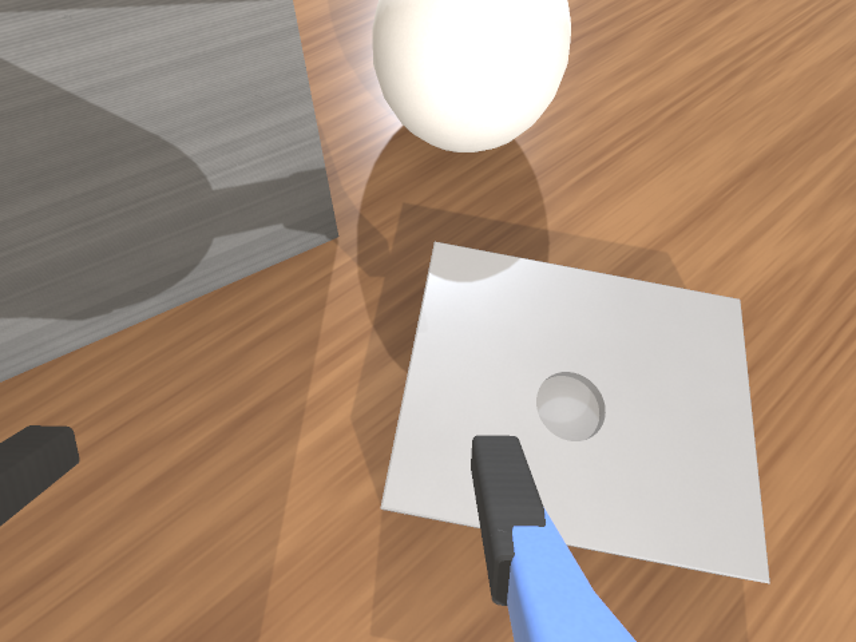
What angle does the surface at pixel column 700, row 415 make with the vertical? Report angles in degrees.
90°.

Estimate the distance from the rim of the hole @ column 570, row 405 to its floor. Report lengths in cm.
0.4 centimeters.

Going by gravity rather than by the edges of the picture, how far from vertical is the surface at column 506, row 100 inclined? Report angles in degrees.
13°.

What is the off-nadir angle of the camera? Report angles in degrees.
23°.

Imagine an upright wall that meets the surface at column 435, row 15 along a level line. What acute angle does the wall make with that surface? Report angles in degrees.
42°.

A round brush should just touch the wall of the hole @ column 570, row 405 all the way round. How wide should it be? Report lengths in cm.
2.0 centimeters.

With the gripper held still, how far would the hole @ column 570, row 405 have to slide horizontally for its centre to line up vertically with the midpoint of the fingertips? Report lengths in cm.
7.6 centimeters.

